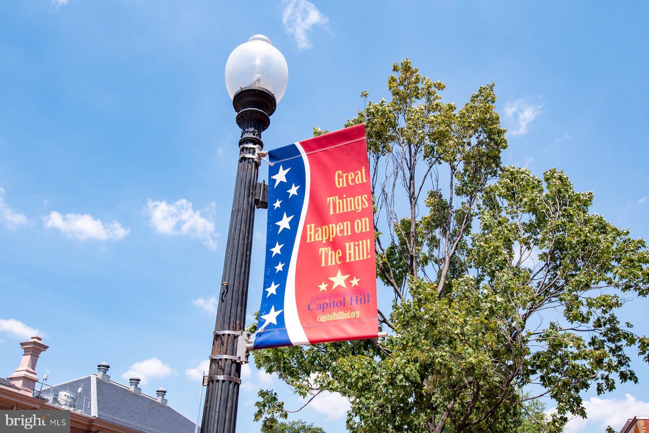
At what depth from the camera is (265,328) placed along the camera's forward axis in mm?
4195

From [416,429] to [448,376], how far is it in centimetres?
227

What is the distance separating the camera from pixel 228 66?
4957 millimetres

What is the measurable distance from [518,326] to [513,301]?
62 centimetres

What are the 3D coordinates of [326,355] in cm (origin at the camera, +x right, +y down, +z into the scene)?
(7, 405, 1462)

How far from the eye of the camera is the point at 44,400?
23.0 metres

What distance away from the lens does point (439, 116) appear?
683 inches

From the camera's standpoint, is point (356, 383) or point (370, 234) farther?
point (356, 383)

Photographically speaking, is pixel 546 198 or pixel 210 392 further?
pixel 546 198

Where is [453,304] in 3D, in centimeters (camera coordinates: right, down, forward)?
(314, 213, 1220)

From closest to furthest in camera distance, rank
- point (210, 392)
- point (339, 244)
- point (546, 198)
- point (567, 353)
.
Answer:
1. point (210, 392)
2. point (339, 244)
3. point (567, 353)
4. point (546, 198)

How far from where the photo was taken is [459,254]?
1817 cm

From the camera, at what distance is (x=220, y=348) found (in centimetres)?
378

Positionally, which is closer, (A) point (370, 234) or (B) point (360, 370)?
(A) point (370, 234)

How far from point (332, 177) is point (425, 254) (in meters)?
13.8

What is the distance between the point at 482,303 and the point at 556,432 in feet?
12.0

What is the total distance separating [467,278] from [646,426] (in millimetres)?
13761

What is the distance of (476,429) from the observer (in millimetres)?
13414

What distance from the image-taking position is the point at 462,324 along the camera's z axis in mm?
11617

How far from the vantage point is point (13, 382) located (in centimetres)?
2264

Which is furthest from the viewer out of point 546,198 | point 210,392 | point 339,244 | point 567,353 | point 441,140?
point 441,140

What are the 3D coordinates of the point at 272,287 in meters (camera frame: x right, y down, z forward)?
(-0.45, 0.61, 4.33)

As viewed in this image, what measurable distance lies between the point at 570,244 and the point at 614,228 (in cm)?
131
